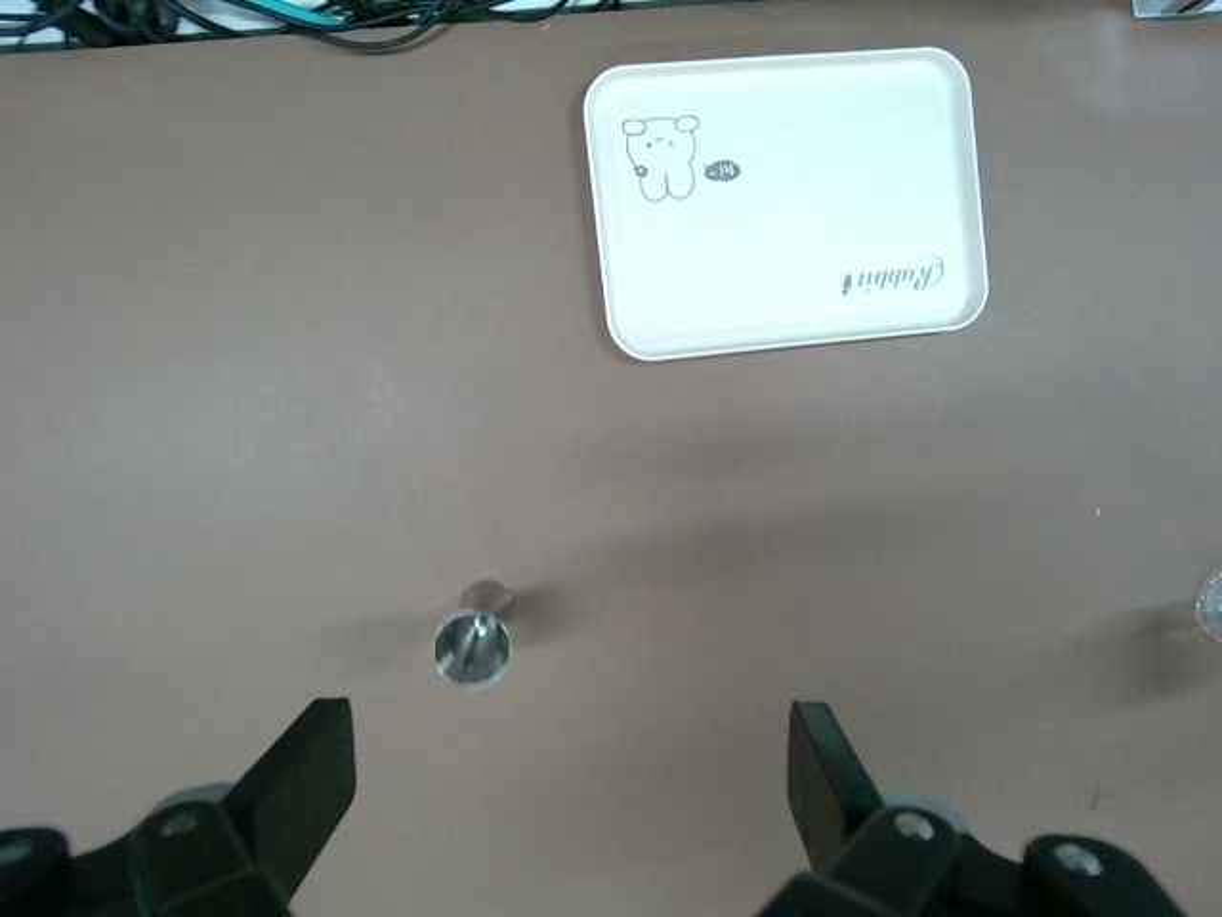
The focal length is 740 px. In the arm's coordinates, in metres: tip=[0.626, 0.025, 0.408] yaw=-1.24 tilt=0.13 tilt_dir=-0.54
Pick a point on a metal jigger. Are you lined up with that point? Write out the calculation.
Metal jigger: pixel (472, 648)
Where the gripper would land: (553, 545)
Offset right in the picture ≈ -0.053 m
Offset up in the picture ≈ -0.054 m
Picture right, in the arm's axes = (cos(yaw), sin(yaw)) = (cos(-1.24), sin(-1.24)) = (0.325, -0.946)
Picture up, in the arm's axes = (-sin(yaw), cos(yaw)) = (0.946, 0.325)
Move = offset right × picture right + offset up × picture up = -0.053 × (0.325, -0.946) + (-0.054) × (0.946, 0.325) = (-0.068, 0.033) m
Target = tip + move = (0.626, 0.025) + (-0.068, 0.033) = (0.558, 0.058) m
Distance to move = √((-0.068)² + 0.033²) = 0.076 m
Lined up (within 0.02 m)? 0.076 ≥ 0.02, so no
